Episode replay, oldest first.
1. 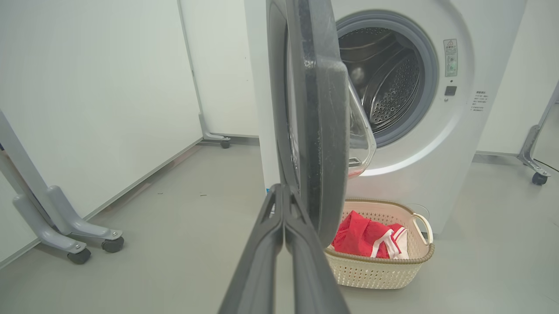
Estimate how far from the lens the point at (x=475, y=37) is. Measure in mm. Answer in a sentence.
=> I'd estimate 432 millimeters.
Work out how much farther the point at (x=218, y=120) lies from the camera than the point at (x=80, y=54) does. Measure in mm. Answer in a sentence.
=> The point at (x=218, y=120) is farther by 611 millimeters.
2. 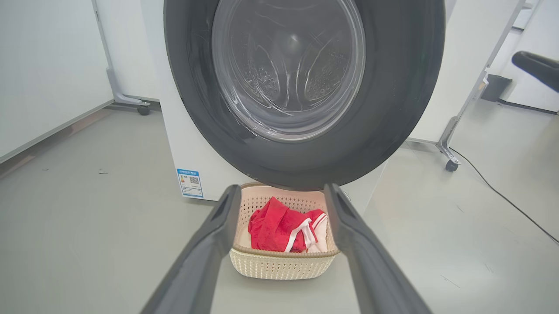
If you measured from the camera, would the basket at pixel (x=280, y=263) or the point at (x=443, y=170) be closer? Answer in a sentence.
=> The basket at pixel (x=280, y=263) is closer.
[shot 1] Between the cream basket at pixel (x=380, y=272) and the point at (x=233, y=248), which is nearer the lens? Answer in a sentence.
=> I'd say the cream basket at pixel (x=380, y=272).
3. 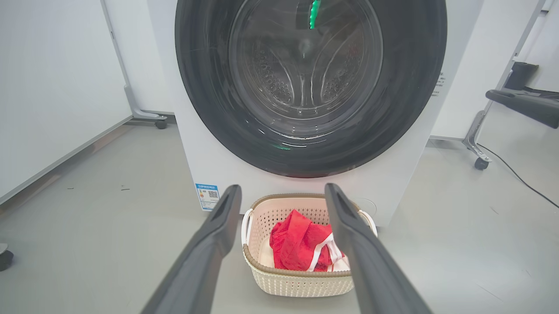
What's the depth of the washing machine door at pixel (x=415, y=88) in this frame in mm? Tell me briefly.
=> Roughly 385 millimeters from the viewpoint.
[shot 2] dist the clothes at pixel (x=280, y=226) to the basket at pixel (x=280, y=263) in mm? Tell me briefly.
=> About 86 millimeters apart.
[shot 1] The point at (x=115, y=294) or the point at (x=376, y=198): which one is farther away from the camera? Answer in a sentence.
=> It would be the point at (x=376, y=198).
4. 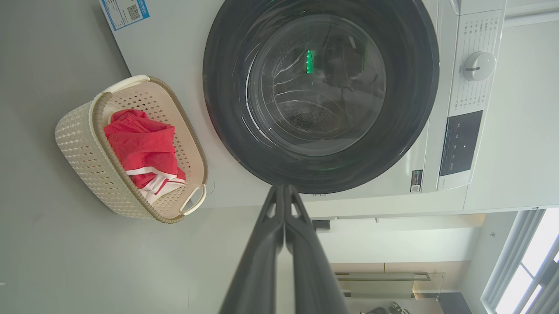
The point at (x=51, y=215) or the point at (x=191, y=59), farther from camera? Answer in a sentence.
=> That's the point at (x=191, y=59).
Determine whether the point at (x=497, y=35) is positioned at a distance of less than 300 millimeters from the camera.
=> Nope
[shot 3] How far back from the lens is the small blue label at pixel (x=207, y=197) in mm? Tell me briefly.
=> 650 millimeters from the camera.
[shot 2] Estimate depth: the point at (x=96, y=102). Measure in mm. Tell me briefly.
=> Estimated at 976 millimeters.
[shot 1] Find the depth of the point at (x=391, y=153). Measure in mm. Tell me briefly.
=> Maybe 605 millimeters.
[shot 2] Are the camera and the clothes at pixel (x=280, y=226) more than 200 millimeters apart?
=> Yep
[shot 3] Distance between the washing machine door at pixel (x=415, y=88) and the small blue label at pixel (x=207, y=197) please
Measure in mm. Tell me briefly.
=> Looks like 586 millimeters.
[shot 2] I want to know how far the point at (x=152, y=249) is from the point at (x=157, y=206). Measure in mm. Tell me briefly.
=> Best guess: 141 millimeters.
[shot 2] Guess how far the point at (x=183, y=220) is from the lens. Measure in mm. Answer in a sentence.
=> I'd estimate 606 millimeters.
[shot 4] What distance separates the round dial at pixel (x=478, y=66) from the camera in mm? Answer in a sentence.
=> The camera is 413 millimeters from the round dial at pixel (x=478, y=66).
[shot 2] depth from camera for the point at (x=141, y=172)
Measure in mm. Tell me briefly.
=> Roughly 707 millimeters from the viewpoint.
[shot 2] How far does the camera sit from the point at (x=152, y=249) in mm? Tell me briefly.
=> About 517 millimeters.
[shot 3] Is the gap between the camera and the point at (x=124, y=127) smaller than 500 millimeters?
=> Nope
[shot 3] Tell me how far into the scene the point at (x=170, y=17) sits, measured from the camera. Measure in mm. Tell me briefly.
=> Roughly 386 millimeters.
